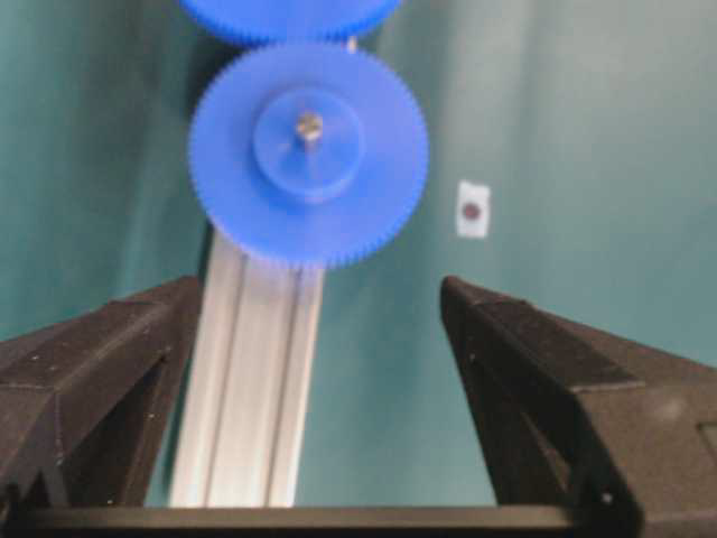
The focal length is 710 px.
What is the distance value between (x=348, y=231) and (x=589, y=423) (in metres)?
0.263

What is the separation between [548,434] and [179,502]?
0.286 m

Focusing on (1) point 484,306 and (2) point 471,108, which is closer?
(1) point 484,306

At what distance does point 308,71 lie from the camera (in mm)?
368

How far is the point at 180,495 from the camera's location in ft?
1.153

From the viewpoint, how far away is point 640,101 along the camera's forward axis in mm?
433

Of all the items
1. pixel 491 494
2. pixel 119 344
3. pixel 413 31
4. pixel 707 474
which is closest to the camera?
pixel 707 474

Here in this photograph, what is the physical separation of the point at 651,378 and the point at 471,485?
294 millimetres

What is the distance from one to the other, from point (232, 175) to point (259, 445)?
136 millimetres

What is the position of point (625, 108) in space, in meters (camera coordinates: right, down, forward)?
(0.170, -0.095, 0.431)

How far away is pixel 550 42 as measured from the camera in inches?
17.34

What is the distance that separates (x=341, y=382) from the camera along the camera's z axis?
381mm

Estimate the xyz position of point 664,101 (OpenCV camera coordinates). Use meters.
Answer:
(0.195, -0.100, 0.434)

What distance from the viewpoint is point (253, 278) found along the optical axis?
0.380m

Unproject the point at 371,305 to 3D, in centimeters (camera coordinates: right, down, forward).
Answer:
(1.4, 2.3, 39.2)

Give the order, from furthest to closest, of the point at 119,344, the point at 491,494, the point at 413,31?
the point at 413,31 → the point at 491,494 → the point at 119,344

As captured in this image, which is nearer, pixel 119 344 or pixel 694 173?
pixel 119 344

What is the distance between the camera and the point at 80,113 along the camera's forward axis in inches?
16.25

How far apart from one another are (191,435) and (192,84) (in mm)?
203

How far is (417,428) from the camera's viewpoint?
0.377 meters

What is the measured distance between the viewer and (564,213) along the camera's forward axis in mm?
411

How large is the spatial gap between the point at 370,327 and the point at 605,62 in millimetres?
223

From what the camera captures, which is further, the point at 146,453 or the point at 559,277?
the point at 559,277
